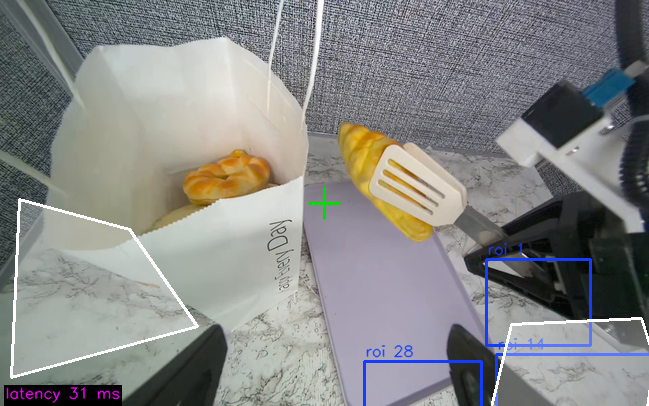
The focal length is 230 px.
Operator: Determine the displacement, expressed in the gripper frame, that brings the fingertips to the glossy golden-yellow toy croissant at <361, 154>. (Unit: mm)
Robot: 31 mm right / 28 mm up / 173 mm forward
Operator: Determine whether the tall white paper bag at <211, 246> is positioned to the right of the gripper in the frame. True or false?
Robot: false
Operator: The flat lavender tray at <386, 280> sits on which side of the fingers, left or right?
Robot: right
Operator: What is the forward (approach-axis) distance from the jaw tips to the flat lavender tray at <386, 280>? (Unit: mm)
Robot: about 254 mm
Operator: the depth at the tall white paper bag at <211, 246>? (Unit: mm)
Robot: about 162 mm
